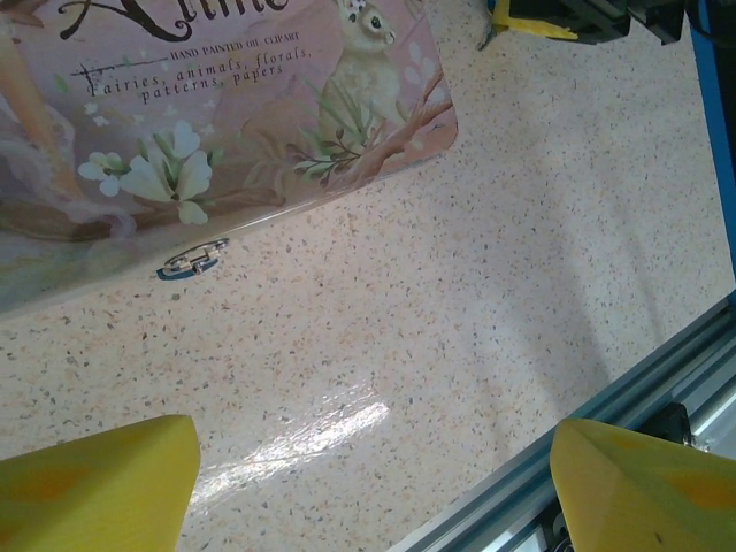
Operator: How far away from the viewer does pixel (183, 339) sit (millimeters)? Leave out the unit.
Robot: 220
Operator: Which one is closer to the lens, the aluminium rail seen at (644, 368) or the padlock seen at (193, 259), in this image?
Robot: padlock
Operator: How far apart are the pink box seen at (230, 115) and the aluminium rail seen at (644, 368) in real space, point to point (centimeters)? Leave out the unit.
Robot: 42.0
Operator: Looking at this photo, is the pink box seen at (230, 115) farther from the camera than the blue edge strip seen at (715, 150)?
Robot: No.
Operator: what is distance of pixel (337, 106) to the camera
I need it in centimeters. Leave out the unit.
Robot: 16.7
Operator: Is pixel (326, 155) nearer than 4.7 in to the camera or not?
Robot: No.
